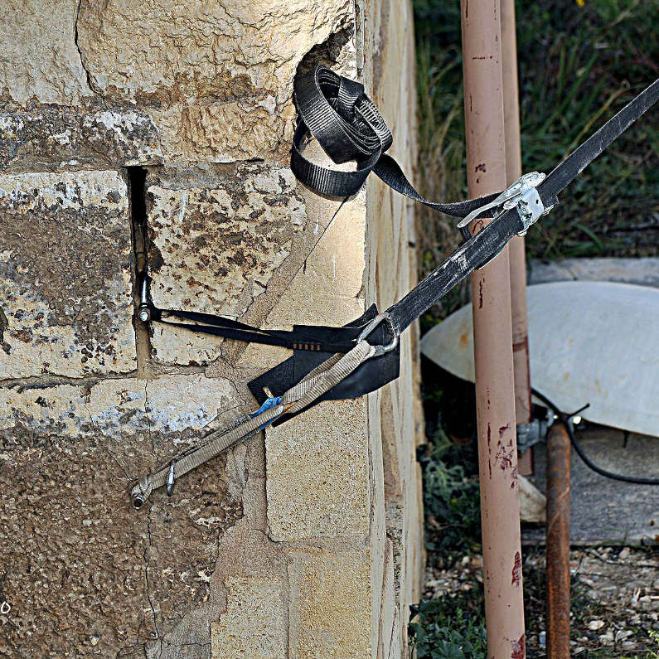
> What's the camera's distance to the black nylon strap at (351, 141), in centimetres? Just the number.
147.2
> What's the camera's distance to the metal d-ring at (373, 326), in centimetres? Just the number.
153.5
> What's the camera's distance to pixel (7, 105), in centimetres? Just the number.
154.3
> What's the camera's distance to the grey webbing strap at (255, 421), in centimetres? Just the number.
154.8
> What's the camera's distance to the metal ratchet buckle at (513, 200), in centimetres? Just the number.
157.8
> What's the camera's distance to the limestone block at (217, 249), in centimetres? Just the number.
154.4
